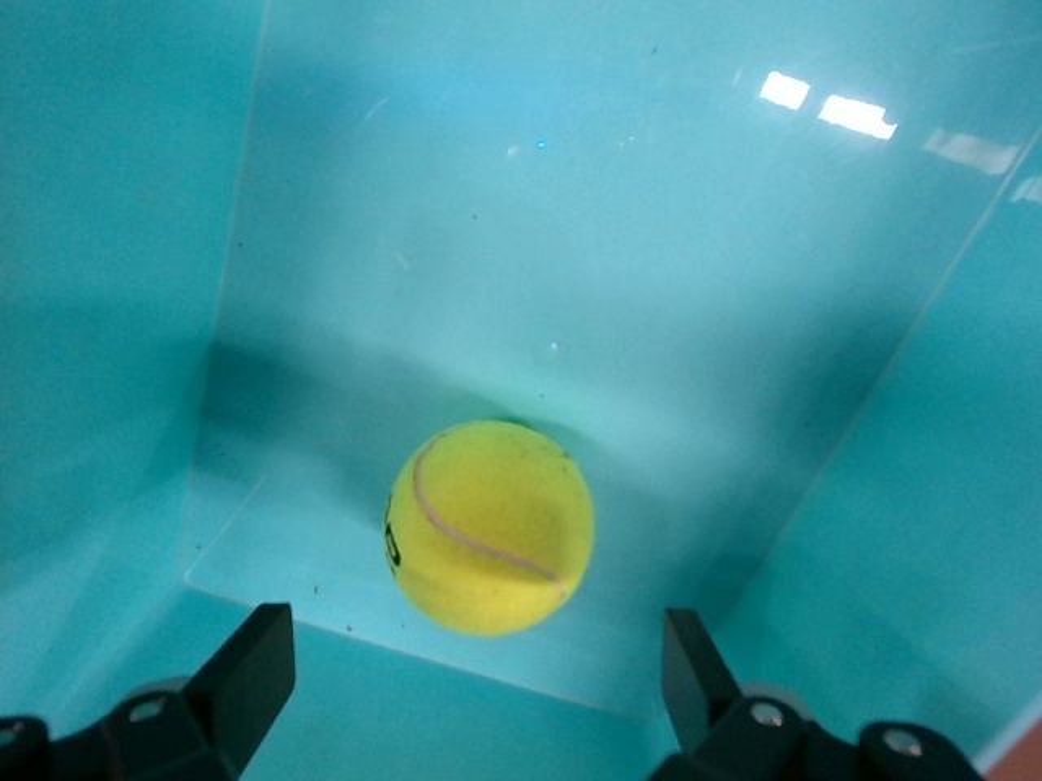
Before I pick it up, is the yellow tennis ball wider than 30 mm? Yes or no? yes
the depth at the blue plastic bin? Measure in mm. 197 mm
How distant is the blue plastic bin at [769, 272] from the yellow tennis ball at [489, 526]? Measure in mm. 117 mm
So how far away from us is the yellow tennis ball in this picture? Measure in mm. 168 mm
